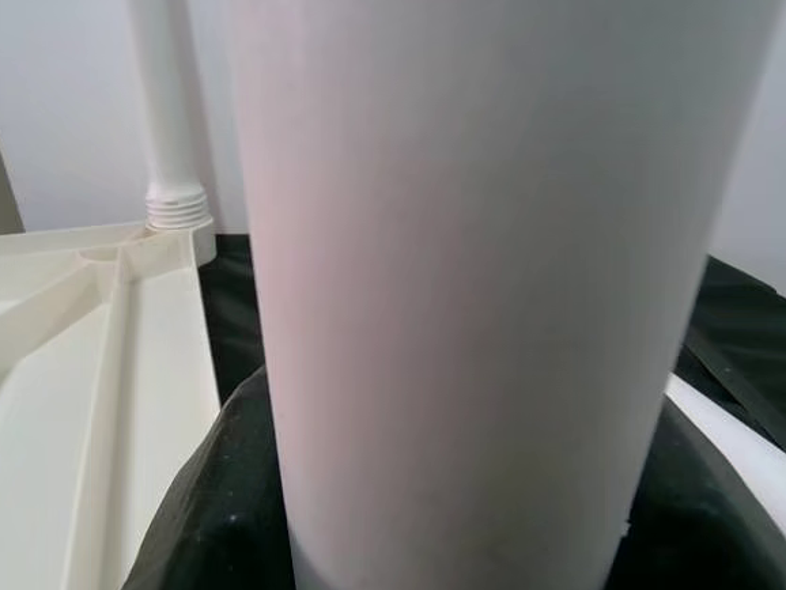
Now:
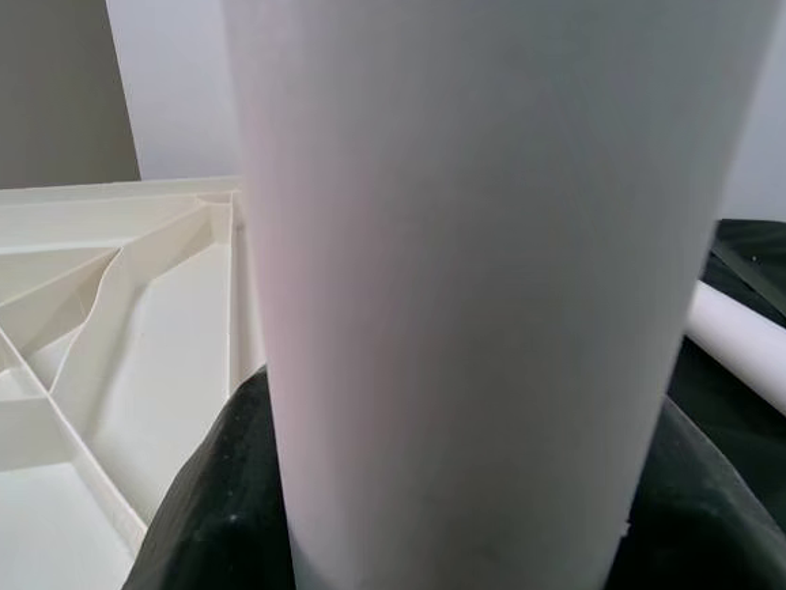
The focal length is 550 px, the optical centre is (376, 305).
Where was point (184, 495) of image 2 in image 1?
on the gripper
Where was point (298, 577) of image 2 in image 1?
on the gripper
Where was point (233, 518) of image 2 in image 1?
on the gripper
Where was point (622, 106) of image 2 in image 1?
out of view
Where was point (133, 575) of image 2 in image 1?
on the gripper
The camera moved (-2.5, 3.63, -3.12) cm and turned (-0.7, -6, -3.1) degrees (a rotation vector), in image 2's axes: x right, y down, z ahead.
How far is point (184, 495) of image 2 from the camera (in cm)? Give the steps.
In image 1: it moves with the camera, so can't triangulate
Estimated depth ≈ 6.0 cm
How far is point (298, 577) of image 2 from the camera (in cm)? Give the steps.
In image 1: it moves with the camera, so can't triangulate
Estimated depth ≈ 6.2 cm
